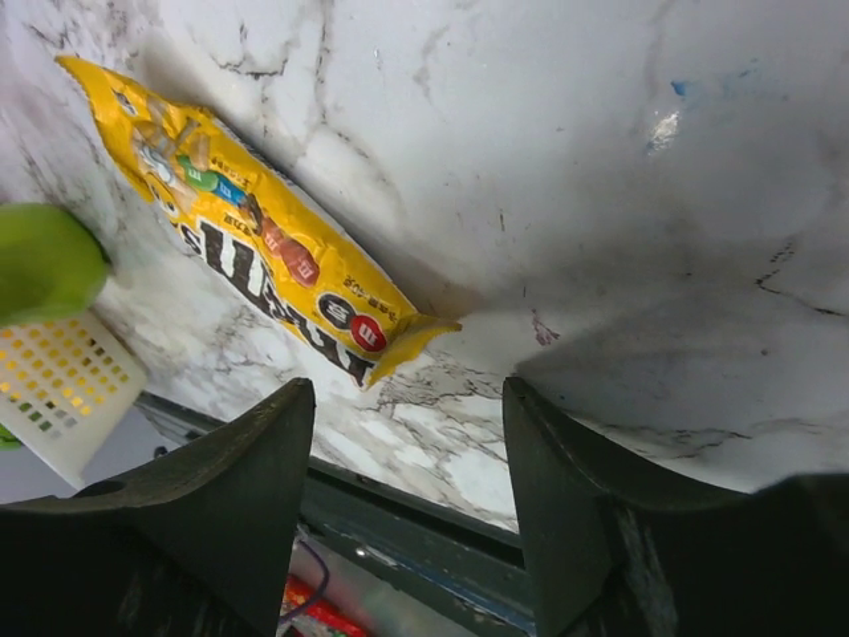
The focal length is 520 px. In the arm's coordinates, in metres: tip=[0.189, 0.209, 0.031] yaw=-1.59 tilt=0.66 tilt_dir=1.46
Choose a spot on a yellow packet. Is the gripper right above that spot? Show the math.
Yellow packet: pixel (231, 206)
Spot straight below the gripper: (445, 349)
Error right in the picture ≈ -0.065 m
Error up in the picture ≈ 0.035 m
Picture right, in the arm's axes = (cos(yaw), sin(yaw)) = (cos(-1.59), sin(-1.59)) = (-0.019, -1.000)
Picture up, in the arm's axes = (-sin(yaw), cos(yaw)) = (1.000, -0.019)
Move = error right × picture right + error up × picture up = -0.065 × (-0.019, -1.000) + 0.035 × (1.000, -0.019) = (0.036, 0.064) m
New position = tip + move = (0.189, 0.209) + (0.036, 0.064) = (0.225, 0.273) m
Distance to move = √(0.036² + 0.064²) = 0.073 m
Lined up (within 0.02 m)? 0.073 ≥ 0.02, so no
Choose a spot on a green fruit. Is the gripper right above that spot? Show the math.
Green fruit: pixel (55, 268)
Spot straight below the gripper: (445, 349)
Error right in the picture ≈ -0.250 m
Error up in the picture ≈ -0.072 m (measured in the arm's xy plane; from this camera angle, the point appears above the landing spot)
Picture right, in the arm's axes = (cos(yaw), sin(yaw)) = (cos(-1.59), sin(-1.59)) = (-0.019, -1.000)
Picture up, in the arm's axes = (-sin(yaw), cos(yaw)) = (1.000, -0.019)
Move = error right × picture right + error up × picture up = -0.250 × (-0.019, -1.000) + (-0.072) × (1.000, -0.019) = (-0.067, 0.251) m
New position = tip + move = (0.189, 0.209) + (-0.067, 0.251) = (0.122, 0.460) m
Distance to move = √((-0.067)² + 0.251²) = 0.260 m
Lined up (within 0.02 m)? 0.260 ≥ 0.02, so no
